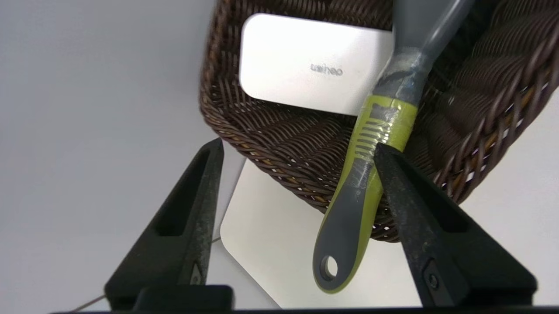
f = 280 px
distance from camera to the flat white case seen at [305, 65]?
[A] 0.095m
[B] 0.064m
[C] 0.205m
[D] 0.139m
C
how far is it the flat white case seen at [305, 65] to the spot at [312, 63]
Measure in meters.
0.005m
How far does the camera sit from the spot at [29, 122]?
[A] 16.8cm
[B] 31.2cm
A
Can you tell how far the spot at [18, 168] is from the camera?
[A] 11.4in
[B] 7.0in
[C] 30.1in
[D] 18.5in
B
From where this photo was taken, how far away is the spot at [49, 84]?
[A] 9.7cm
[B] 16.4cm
B
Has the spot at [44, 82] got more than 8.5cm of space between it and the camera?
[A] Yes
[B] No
A
